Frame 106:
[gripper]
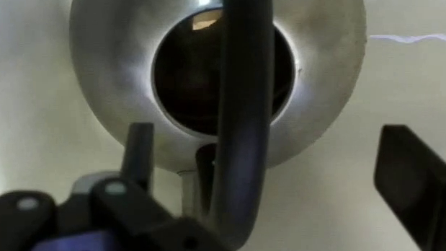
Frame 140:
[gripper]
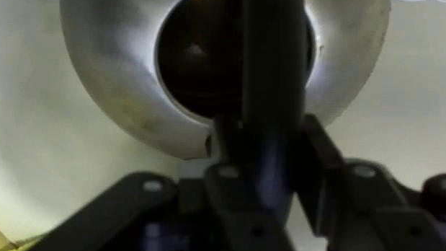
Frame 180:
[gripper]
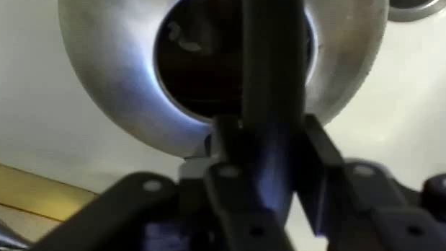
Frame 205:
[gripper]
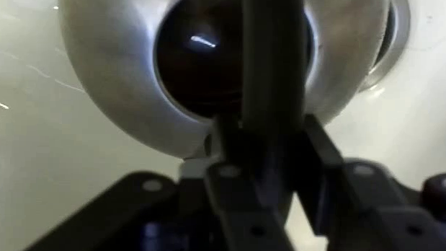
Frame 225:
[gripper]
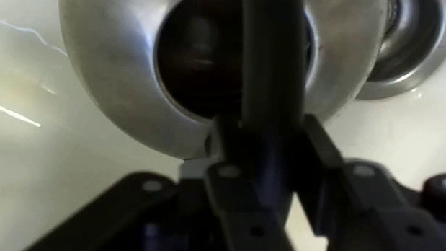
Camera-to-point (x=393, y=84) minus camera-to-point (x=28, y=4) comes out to six centimetres.
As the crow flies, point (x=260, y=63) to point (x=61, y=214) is thirty-three centimetres.
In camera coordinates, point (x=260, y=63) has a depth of fifteen centimetres.
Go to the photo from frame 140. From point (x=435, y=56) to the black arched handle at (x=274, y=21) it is thirty-one centimetres.
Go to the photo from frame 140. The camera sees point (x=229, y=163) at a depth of thirteen centimetres.
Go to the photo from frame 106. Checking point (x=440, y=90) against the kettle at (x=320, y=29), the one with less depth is the kettle at (x=320, y=29).
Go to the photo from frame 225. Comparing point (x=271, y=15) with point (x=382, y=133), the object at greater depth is point (x=382, y=133).
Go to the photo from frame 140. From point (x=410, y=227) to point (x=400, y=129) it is thirty-seven centimetres.
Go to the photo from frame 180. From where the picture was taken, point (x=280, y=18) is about fifteen centimetres away.
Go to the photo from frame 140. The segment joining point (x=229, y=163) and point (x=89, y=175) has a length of twenty-four centimetres.
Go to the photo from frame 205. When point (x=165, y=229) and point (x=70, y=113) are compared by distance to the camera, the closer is point (x=165, y=229).
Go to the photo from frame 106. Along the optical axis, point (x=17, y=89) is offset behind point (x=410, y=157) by seventeen centimetres.
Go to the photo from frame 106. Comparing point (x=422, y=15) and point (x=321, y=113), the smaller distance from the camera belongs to point (x=321, y=113).
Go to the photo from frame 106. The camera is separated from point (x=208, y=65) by thirty centimetres.
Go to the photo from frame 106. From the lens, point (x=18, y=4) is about thirty-two centimetres away.
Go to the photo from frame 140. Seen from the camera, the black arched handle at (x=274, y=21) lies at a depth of fifteen centimetres.
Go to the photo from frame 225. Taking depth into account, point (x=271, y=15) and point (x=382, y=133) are twenty-nine centimetres apart.
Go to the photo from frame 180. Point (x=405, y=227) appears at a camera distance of ten centimetres.
